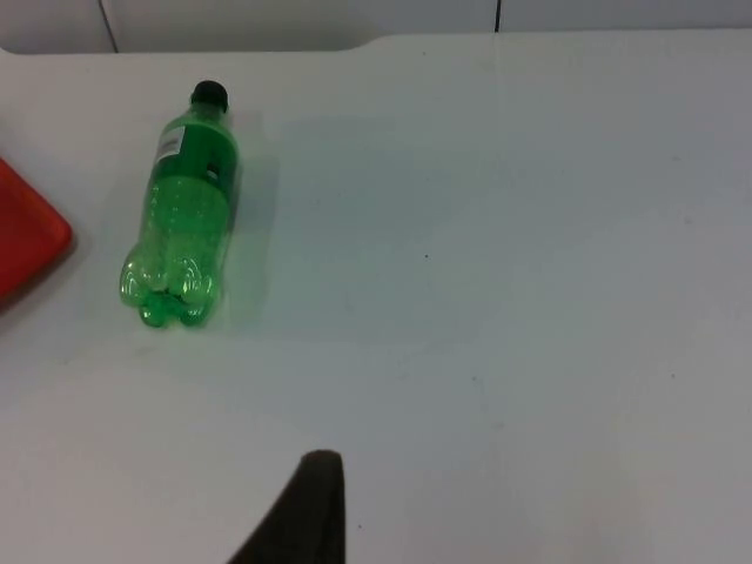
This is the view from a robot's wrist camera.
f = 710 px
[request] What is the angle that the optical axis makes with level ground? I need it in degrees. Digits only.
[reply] 49
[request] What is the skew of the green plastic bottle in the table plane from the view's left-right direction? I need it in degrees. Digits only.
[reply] 87
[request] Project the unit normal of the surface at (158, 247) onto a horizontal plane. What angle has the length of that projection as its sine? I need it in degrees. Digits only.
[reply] 6
